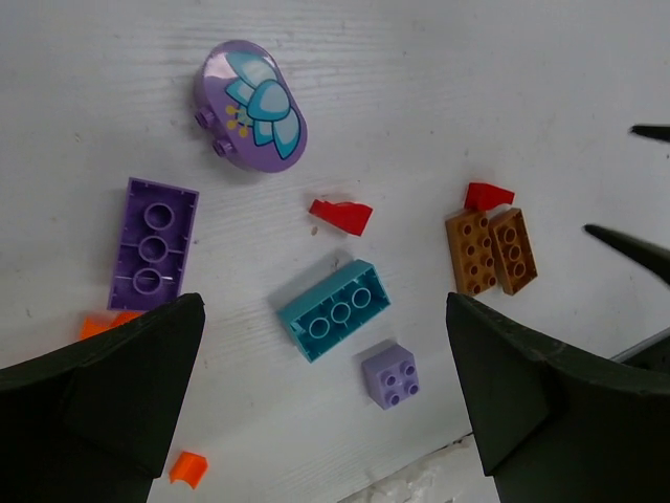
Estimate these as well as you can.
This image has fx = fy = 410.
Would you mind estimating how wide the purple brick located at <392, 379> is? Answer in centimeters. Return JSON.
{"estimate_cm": 3.7}

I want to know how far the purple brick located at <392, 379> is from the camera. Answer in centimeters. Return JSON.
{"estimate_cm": 28.0}

